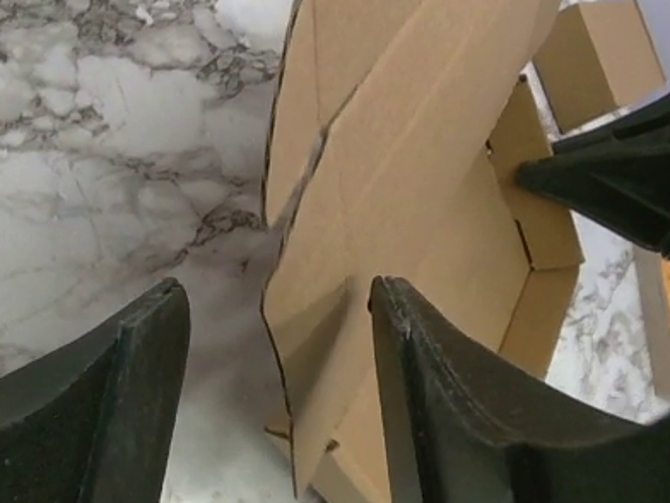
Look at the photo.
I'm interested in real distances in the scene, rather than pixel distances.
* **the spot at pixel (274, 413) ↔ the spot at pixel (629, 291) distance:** 17.1 inches
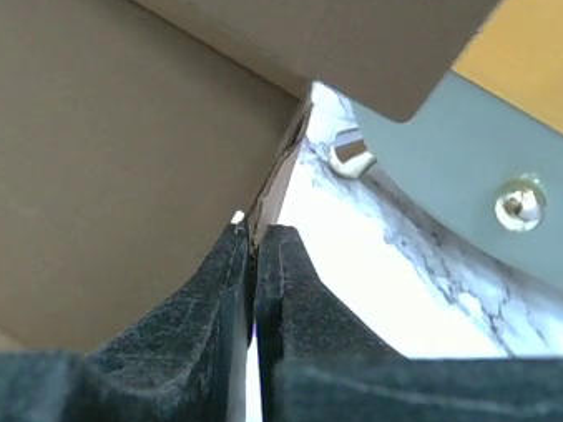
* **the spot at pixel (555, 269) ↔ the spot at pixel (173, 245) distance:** 7.9 inches
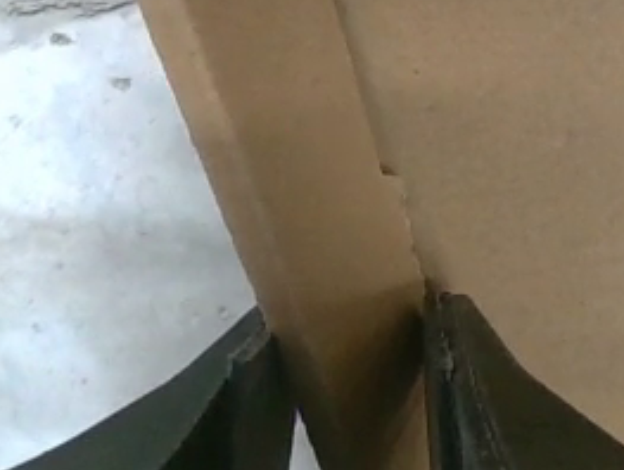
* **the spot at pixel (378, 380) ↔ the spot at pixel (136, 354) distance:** 1.9 inches
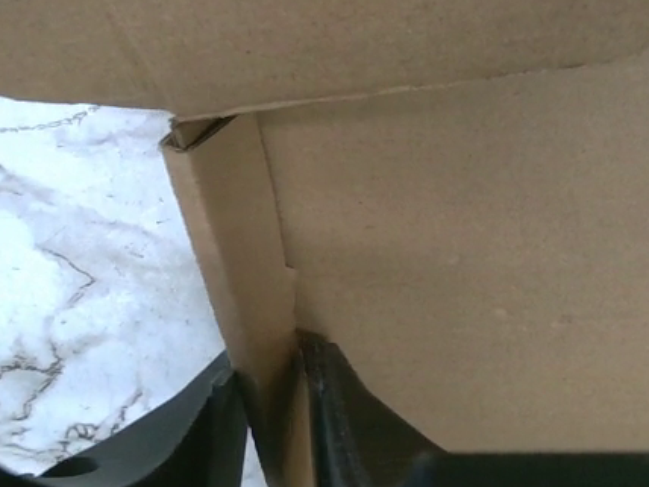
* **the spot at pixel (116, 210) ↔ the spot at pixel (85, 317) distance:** 1.3 inches
